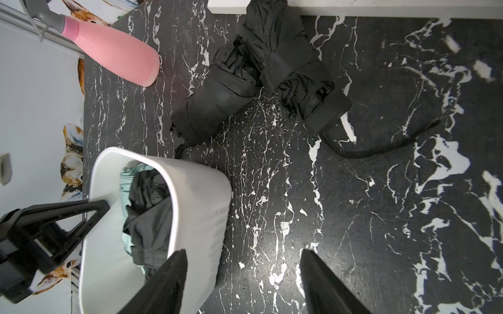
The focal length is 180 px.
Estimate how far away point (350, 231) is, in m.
0.22
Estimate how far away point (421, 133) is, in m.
0.18
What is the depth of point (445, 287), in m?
0.18
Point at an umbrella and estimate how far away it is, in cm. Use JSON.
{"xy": [231, 84], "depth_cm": 23.7}
